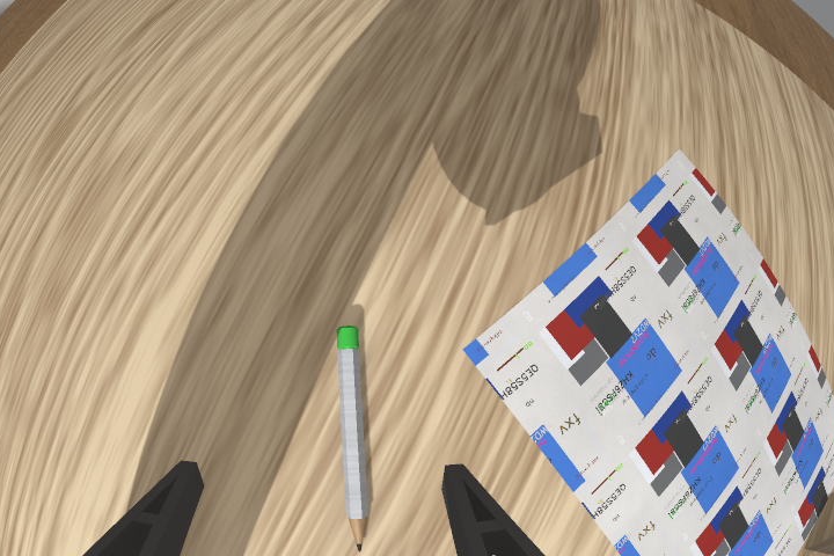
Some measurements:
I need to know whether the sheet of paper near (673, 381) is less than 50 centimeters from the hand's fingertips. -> yes
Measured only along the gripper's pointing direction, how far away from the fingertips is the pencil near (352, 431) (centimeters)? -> 6.6 centimeters in the pointing direction.
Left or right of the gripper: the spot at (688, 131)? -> Right, as far as I can tell.
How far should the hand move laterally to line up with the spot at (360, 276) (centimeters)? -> About 1.3 centimeters right, I think.
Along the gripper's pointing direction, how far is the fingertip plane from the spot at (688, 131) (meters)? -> Close to 0.154 meters.
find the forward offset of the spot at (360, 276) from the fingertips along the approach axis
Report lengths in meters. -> It's 0.114 meters.
